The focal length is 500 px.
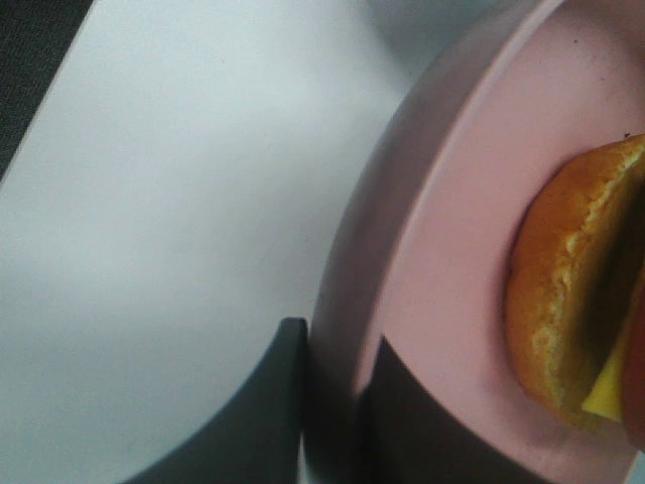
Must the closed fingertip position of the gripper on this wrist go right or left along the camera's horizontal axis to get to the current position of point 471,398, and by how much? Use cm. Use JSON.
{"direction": "right", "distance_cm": 4.3}

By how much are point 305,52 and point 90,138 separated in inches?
4.25

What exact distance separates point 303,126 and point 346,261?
0.174 meters

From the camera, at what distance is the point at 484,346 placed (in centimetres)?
15.0

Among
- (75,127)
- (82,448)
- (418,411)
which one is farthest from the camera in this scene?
(82,448)

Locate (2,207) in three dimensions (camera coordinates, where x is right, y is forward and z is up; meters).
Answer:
(-0.120, 0.190, 0.006)

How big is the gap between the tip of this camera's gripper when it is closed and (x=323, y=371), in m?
0.032

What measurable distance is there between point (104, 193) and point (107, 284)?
39 mm

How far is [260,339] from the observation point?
0.260m

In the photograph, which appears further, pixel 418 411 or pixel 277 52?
pixel 277 52

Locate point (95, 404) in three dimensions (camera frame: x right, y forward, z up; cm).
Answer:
(-9.8, 22.0, -7.9)

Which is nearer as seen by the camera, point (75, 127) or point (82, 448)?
point (75, 127)

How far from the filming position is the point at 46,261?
20.1 cm

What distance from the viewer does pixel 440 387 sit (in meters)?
0.138

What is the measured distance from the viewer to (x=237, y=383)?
0.842ft

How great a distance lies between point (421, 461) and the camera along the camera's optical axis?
6.4cm

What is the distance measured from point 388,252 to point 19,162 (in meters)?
0.169

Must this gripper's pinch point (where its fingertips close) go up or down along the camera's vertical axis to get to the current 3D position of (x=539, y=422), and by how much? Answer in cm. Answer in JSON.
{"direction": "down", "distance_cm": 3.2}

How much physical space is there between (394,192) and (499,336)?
0.092m

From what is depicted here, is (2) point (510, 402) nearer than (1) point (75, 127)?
Yes

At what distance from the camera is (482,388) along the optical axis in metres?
0.150

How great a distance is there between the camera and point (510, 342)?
152 mm

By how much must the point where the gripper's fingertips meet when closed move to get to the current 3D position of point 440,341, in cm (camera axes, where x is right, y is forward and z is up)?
(3.2, 1.7, -0.1)

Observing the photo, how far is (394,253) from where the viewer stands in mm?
79

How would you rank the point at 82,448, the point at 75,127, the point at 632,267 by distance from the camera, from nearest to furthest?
the point at 632,267 < the point at 75,127 < the point at 82,448

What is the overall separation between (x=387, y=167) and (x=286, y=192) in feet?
0.550

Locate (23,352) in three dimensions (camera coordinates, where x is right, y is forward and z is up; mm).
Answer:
(-118, 201, -51)
